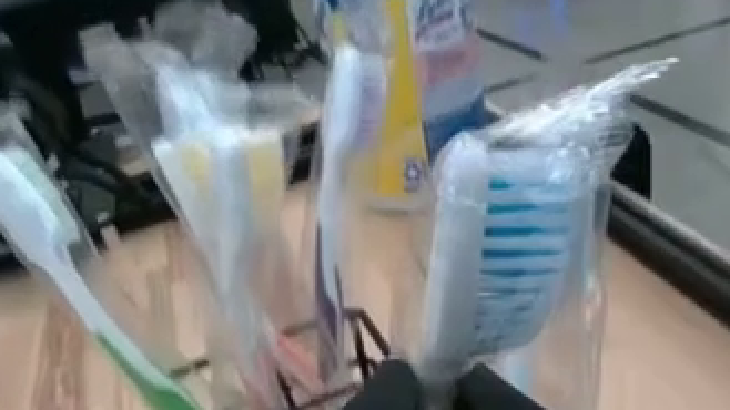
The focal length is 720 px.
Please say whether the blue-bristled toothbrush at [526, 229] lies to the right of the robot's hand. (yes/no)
yes

